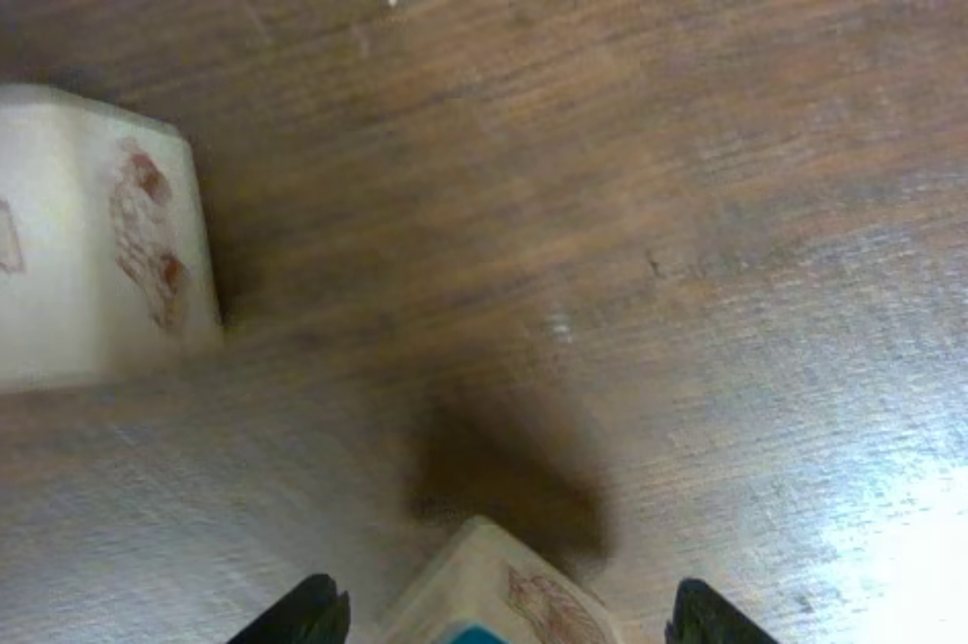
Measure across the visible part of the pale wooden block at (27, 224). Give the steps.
Actual span ≈ 3.3 cm
Edge pixels: (17, 87), (39, 386)
Apparent span = √((39 - 17)² + (386 - 87)²) = 300 px
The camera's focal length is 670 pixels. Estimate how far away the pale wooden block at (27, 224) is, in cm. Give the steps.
Depth = focal length · actual span / apparent span = 670 · 3.3 / 300 = 7.4 cm
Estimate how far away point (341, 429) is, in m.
0.110
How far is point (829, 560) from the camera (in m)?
0.111
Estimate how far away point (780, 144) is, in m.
0.100
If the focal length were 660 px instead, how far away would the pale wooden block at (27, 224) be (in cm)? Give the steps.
Depth = focal length · actual span / apparent span = 660 · 3.3 / 300 = 7.3 cm
